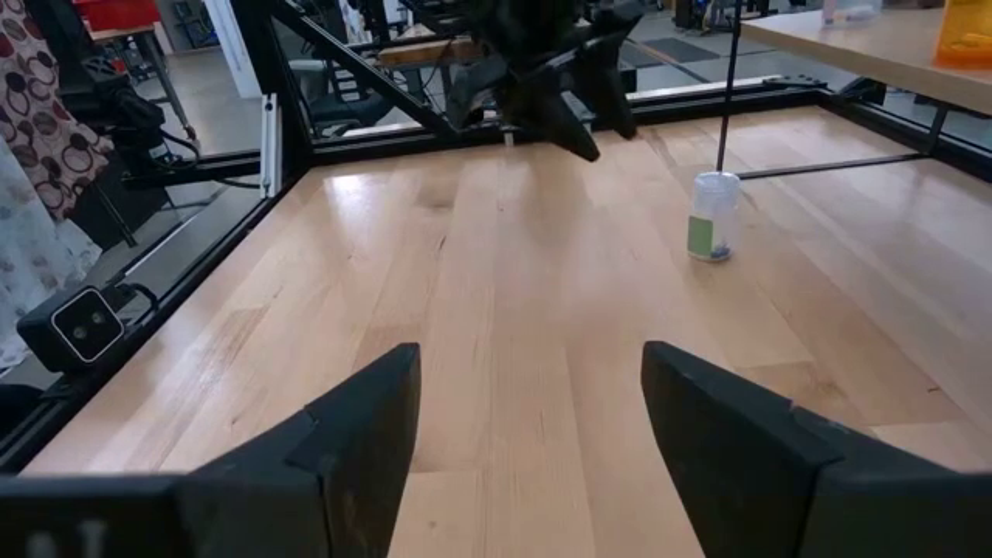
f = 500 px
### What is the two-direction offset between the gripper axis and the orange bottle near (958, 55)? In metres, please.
0.207 metres to the right, 0.072 metres up.

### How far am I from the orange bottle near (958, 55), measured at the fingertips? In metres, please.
0.271 metres.

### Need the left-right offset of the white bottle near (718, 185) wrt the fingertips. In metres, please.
0.153 metres to the right.

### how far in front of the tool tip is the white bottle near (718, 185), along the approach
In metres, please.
0.268 metres.

